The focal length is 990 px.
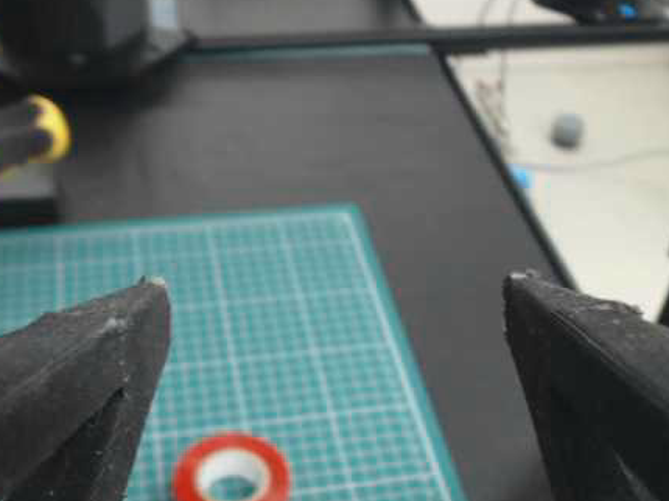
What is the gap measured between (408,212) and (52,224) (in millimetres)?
252

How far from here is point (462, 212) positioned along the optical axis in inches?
28.75

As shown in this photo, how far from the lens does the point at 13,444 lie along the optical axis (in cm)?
10.2

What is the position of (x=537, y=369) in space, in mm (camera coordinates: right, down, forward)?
(30, 18, 146)

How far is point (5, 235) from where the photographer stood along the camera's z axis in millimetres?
676

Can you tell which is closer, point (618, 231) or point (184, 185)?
point (184, 185)

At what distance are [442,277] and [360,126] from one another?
0.609 feet

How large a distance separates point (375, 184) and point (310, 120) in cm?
9.5

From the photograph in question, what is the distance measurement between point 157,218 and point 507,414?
0.281 meters

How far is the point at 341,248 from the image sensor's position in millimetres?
689

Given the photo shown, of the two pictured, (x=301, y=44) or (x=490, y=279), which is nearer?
(x=490, y=279)

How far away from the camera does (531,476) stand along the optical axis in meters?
0.552

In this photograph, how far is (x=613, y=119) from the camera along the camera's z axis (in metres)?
2.278

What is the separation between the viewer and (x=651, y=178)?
2111 mm

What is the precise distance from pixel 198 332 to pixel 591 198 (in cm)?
155.8

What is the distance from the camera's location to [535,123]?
2.242 meters

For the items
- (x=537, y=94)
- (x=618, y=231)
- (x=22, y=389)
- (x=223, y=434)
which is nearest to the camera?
(x=22, y=389)

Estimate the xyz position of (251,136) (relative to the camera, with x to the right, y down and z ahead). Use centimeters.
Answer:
(-6.6, -9.0, 78.5)

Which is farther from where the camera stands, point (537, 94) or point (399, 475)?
point (537, 94)

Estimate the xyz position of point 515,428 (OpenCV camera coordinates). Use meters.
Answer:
(0.106, 0.105, 0.578)

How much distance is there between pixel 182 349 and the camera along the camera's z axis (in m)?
0.606

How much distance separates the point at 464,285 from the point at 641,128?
173.0cm

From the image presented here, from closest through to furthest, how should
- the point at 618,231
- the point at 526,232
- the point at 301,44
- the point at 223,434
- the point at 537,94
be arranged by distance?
the point at 223,434
the point at 526,232
the point at 301,44
the point at 618,231
the point at 537,94
